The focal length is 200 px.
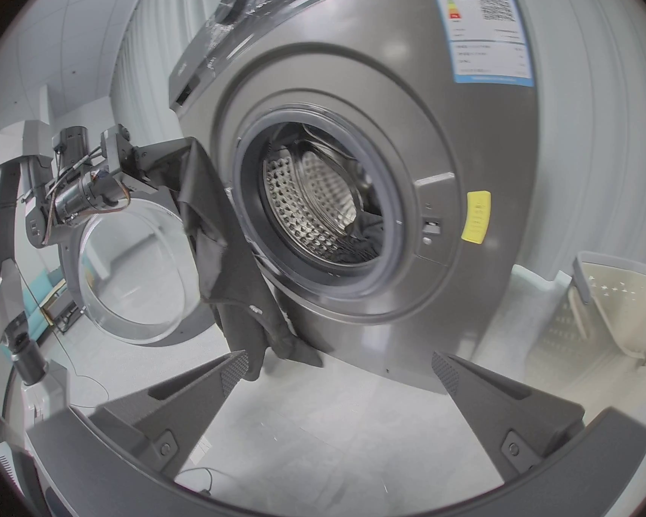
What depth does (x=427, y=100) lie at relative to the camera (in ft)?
0.412

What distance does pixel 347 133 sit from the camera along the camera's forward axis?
0.188m

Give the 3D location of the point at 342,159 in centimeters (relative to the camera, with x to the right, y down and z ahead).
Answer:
(5.2, -27.4, 50.4)

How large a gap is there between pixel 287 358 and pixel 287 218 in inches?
16.52

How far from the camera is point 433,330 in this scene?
10.96 inches

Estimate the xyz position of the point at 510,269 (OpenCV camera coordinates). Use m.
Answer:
(0.206, 0.014, 0.161)

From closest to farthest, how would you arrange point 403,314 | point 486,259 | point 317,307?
point 486,259 → point 403,314 → point 317,307

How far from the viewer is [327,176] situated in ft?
1.825

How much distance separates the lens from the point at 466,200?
15.6 centimetres

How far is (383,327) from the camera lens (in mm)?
347

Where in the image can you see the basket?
(638, 304)

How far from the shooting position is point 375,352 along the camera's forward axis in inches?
16.56

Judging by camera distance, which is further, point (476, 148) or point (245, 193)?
point (245, 193)

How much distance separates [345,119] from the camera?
182 millimetres

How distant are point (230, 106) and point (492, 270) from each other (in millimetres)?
436

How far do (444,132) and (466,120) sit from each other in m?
0.022

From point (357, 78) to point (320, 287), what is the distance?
34.3 centimetres

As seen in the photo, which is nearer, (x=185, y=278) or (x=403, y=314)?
(x=403, y=314)
